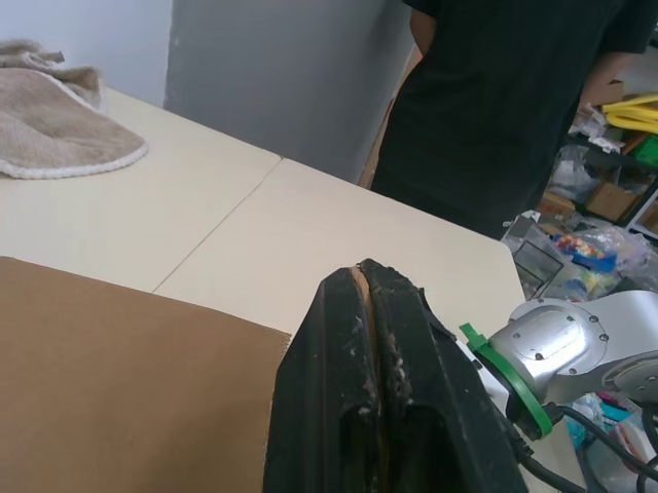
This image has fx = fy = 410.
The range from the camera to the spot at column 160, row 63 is 33 in.
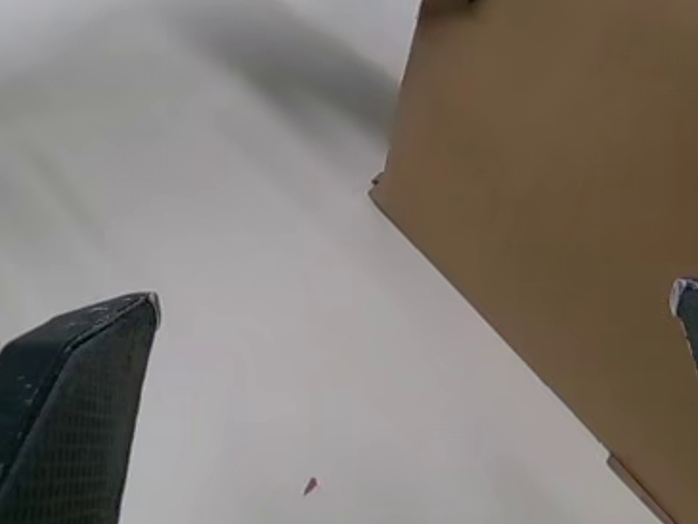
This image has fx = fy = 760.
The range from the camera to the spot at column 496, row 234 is 11 in.
